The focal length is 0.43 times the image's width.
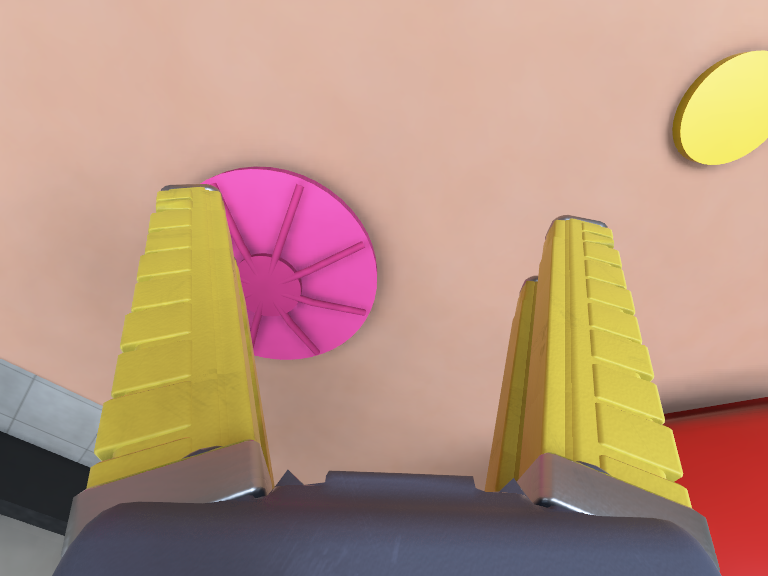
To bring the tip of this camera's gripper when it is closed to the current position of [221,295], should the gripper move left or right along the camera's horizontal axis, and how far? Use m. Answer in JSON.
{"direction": "left", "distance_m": 0.041}

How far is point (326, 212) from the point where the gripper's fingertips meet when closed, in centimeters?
14.0

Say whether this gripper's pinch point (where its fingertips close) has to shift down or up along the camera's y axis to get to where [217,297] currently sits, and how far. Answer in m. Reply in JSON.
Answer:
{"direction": "down", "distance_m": 0.019}

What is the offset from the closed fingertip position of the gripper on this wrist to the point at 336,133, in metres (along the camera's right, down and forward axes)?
(-0.036, -0.096, 0.111)

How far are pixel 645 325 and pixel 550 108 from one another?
228mm

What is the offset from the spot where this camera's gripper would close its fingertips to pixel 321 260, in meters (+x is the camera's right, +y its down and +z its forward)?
(-0.051, -0.005, 0.137)

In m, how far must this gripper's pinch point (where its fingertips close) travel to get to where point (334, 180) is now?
0.149

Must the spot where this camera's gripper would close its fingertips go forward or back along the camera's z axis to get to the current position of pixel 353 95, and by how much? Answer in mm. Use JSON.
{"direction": "forward", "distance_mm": 100}

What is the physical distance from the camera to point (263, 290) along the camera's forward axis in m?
0.284

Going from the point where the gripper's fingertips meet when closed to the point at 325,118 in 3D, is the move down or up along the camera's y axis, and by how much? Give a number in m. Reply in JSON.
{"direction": "up", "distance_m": 0.104}

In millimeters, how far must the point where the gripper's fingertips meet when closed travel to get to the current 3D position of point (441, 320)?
203

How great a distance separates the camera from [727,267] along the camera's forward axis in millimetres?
308

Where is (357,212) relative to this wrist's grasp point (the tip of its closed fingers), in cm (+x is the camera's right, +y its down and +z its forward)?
(-2.3, -4.4, 14.0)

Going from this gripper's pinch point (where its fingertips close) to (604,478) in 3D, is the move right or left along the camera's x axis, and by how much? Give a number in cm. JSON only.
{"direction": "right", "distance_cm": 3.5}

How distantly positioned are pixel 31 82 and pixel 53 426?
6.208ft

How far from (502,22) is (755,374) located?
0.428 meters

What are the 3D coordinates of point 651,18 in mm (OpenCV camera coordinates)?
(170, -171, 224)

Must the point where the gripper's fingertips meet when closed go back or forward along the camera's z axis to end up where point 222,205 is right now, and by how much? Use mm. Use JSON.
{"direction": "back", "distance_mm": 27}

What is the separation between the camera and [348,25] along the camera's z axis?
22.7cm

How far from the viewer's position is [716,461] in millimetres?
308
